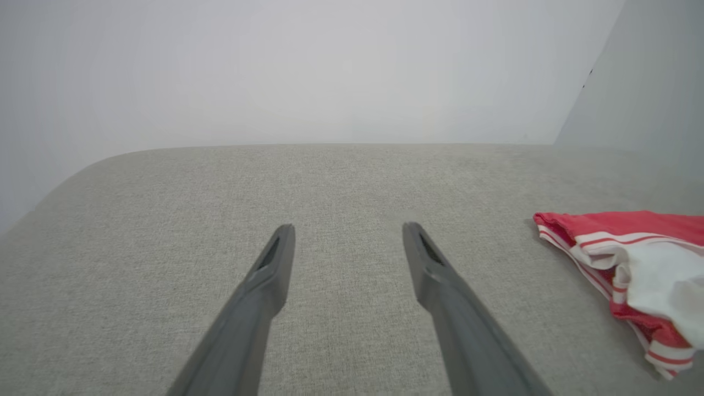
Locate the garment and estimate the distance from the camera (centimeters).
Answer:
(632, 258), 19.8 centimeters

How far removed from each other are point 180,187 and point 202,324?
7.80 inches

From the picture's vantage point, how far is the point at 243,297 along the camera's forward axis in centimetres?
7.2

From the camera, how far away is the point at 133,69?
1.609 feet

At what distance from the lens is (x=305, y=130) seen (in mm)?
613

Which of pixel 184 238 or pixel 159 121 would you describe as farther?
pixel 159 121

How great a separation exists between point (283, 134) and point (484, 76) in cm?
47.6

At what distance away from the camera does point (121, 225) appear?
0.886 ft

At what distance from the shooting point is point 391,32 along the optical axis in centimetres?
53.5

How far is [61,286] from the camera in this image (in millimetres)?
212

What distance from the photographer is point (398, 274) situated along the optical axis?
0.229m

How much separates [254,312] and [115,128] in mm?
671

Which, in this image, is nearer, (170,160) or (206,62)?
(170,160)

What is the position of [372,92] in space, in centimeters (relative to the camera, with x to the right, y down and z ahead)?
(4.6, -20.7, 59.5)

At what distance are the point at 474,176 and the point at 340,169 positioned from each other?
0.180 metres

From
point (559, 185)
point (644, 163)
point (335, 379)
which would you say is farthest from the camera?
point (644, 163)

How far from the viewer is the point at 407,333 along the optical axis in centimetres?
19.2

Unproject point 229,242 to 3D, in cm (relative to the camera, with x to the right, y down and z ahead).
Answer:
(-11.3, 5.1, 25.2)
